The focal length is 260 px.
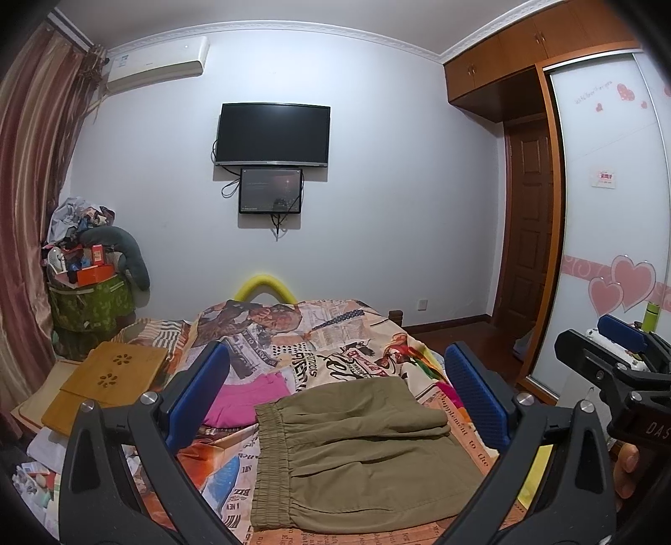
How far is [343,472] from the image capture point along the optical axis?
29.1 cm

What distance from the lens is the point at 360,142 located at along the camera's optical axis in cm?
169.4

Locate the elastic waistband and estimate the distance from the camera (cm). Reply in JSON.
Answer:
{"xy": [270, 460], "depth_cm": 32.2}

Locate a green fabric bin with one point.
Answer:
(91, 306)

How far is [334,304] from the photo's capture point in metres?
1.034

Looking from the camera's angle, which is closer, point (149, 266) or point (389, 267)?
point (149, 266)

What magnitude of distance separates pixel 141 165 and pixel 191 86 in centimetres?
67.2

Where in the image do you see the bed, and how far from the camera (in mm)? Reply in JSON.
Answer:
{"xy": [335, 336], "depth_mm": 890}

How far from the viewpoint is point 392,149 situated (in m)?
1.765

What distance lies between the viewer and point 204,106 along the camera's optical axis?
135.3 cm

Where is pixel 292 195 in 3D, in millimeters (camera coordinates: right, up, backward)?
(-281, 481, -1582)

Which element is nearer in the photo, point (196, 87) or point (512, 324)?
point (196, 87)

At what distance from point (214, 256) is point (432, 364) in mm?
1464

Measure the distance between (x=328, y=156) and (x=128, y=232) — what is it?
5.046ft

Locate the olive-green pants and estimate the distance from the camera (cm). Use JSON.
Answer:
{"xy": [360, 452], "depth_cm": 35.8}

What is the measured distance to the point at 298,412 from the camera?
493mm

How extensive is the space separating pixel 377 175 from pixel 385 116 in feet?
1.625

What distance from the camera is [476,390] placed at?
0.079m

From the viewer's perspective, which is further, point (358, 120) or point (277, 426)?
point (358, 120)

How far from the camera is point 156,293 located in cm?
151.6

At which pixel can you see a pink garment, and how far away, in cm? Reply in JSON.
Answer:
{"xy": [247, 398], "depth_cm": 58.6}

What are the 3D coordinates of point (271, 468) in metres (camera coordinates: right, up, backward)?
(-0.099, -0.302, -0.301)
